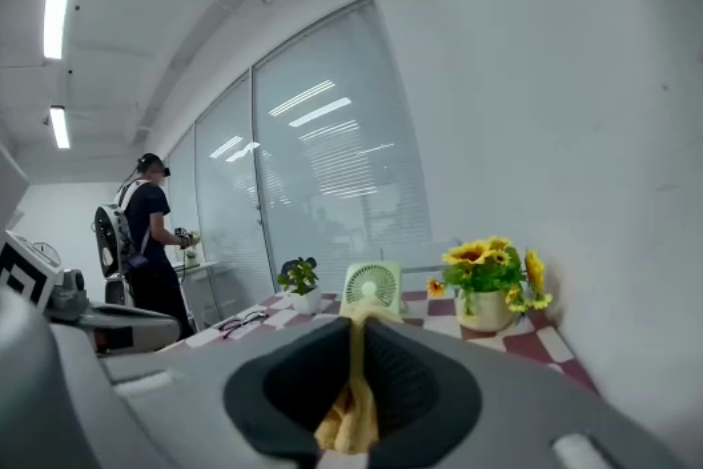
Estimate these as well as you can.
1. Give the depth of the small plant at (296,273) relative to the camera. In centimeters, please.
50.2
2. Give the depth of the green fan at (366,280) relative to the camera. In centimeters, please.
41.7
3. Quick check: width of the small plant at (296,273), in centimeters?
10.4
